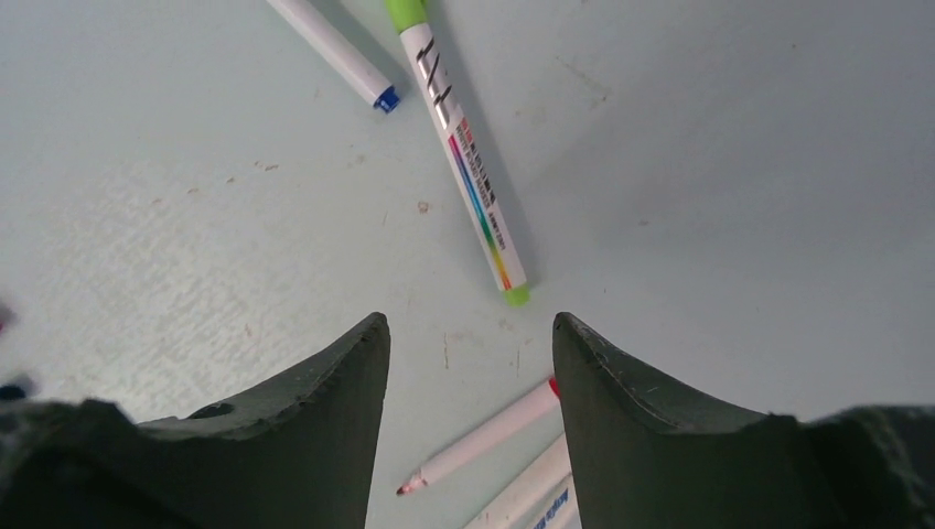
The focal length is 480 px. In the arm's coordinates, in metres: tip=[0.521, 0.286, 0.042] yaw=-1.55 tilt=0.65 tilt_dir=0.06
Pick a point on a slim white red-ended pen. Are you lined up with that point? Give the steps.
Slim white red-ended pen: at (537, 402)
Spot straight below the gripper: (473, 292)
Error right in the image ≈ 0.025 m
Error up in the image ≈ -0.045 m
Image right, in the arm's axes = (cos(yaw), sin(yaw)) = (cos(-1.55), sin(-1.55)) = (0.021, -1.000)
Image up, in the arm's axes = (-sin(yaw), cos(yaw)) = (1.000, 0.021)
Move = error right × image right + error up × image up = 0.025 × (0.021, -1.000) + (-0.045) × (1.000, 0.021) = (-0.044, -0.026) m
Target = tip + move = (0.521, 0.286) + (-0.044, -0.026) = (0.477, 0.260) m
Length of the move = √((-0.044)² + (-0.026)²) = 0.051 m
Lined up (within 0.02 m)? 0.051 ≥ 0.02, so no
